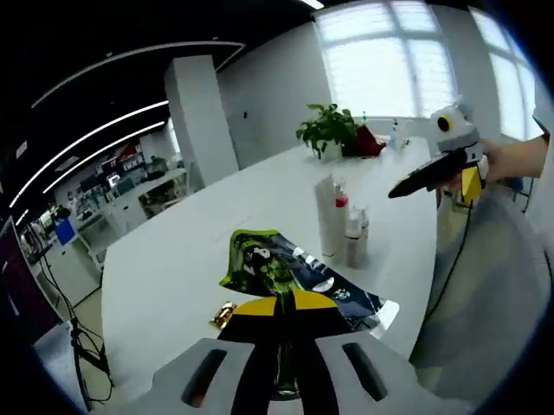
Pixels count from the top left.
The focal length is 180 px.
* **the white bench at column 172, row 259 distance from lens:** 1.6 ft
* **measured depth of the potted plant at column 326, row 130:** 3.0 ft
* **the surface at column 132, row 150/the surface at column 199, row 137 closer to camera:** The surface at column 199, row 137
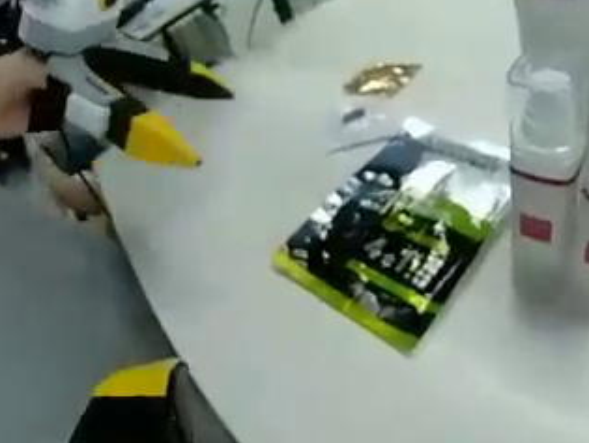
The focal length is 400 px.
* **the surface at column 281, row 193 distance from lens:** 1.1 ft
* **measured depth of the surface at column 215, row 363:** 0.8 ft
* **the surface at column 300, row 122/the surface at column 531, row 242 closer to camera:** The surface at column 531, row 242
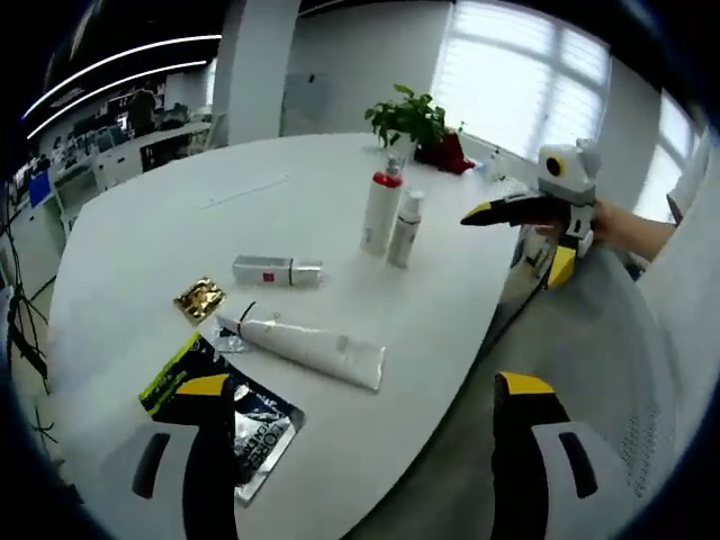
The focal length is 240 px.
* **the small bottle at column 276, row 270 distance from lens:** 1.0 ft
* **measured depth of the surface at column 241, row 137:** 7.5 ft
* **the surface at column 252, row 237/the surface at column 512, row 113 closer to camera:** The surface at column 252, row 237
